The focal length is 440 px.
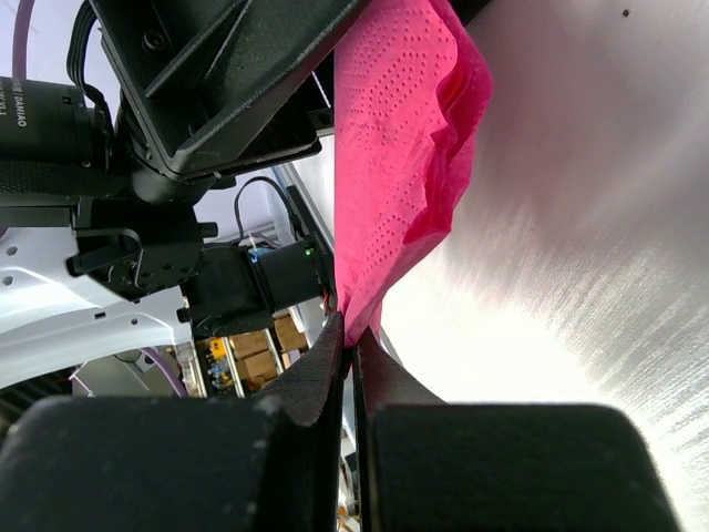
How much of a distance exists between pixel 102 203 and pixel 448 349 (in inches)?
8.03

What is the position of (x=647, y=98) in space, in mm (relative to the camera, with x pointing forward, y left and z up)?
(87, -59, 34)

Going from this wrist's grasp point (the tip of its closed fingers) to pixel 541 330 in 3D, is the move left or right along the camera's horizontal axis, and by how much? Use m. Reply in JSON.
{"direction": "right", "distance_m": 0.066}

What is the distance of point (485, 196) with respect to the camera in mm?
152

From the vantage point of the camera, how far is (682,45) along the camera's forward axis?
0.257ft

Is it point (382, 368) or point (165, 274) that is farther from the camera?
point (165, 274)

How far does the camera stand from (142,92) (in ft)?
0.428

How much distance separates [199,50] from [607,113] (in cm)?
10.5

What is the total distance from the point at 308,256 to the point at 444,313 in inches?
9.30

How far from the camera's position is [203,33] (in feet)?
0.376

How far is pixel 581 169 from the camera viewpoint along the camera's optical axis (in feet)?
0.358

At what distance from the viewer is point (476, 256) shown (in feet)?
0.564

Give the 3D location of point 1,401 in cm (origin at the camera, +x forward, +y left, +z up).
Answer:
(211.4, 174.5, -67.0)

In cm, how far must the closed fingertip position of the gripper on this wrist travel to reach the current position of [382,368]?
5.7

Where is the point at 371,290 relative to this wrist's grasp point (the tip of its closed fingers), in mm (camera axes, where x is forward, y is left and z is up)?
(-30, -7, 11)

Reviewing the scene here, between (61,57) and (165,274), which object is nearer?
(165,274)

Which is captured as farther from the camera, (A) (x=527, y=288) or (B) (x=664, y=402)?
(A) (x=527, y=288)

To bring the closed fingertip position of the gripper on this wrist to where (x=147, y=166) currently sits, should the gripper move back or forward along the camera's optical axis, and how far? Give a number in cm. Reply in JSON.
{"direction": "forward", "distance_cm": 5.5}

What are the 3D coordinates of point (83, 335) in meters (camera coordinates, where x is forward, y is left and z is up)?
(0.349, 0.221, -0.057)

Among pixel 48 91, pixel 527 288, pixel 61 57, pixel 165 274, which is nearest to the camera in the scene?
pixel 527 288

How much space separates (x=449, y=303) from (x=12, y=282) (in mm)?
251

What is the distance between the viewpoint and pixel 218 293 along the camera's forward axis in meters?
0.392

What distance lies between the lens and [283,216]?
63.1 centimetres

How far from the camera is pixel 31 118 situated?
0.177 m

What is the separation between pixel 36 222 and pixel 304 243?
0.845 feet

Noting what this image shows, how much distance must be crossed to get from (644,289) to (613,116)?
4.2 centimetres

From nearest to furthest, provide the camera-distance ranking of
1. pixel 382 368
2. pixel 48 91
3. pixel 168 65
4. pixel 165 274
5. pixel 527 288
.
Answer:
pixel 382 368
pixel 168 65
pixel 527 288
pixel 48 91
pixel 165 274
